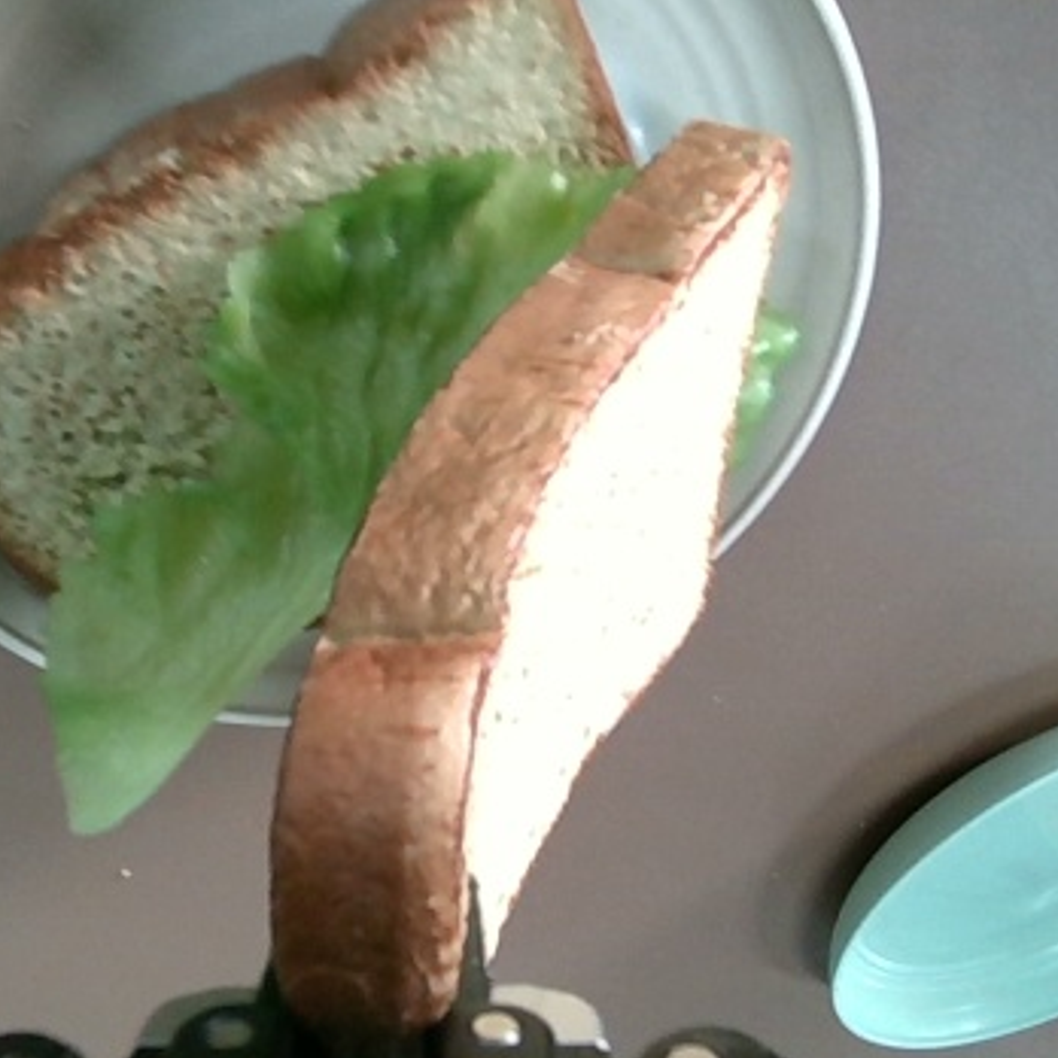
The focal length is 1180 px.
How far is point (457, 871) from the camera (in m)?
0.11
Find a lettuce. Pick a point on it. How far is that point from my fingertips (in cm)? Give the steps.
Where the fingertips would meet: at (386, 939), depth ≈ 16.4 cm
Lettuce: at (296, 405), depth ≈ 18.7 cm
Ahead = object depth − fingertip depth = 18.7 − 16.4 = 2.3 cm
Right of the fingertips ≈ -1.6 cm
Down from the fingertips ≈ -7.6 cm
Total distance = √(ahead² + right² + down²) = √(2.3² + (-1.6)² + (-7.6)²) = 8.1 cm
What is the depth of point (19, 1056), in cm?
11.0
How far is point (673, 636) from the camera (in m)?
0.19
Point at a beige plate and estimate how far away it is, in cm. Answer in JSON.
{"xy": [22, 28], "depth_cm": 18.5}
